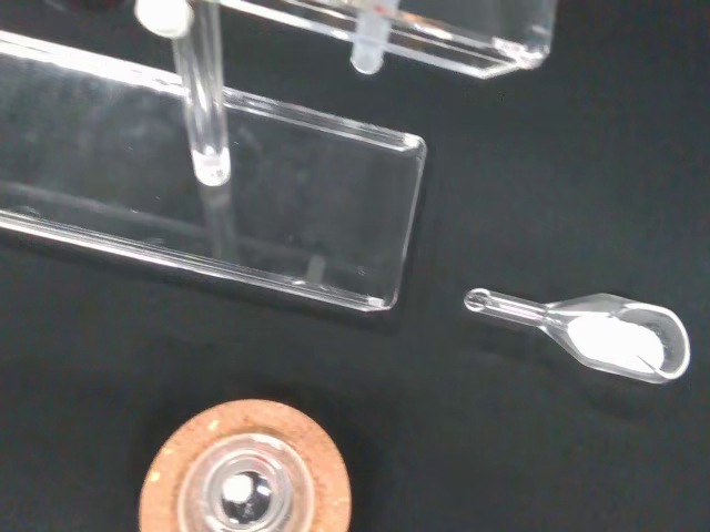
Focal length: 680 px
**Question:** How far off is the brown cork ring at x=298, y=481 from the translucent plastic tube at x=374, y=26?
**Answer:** about 173 mm

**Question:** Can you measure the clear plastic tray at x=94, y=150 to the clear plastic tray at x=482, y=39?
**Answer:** about 225 mm

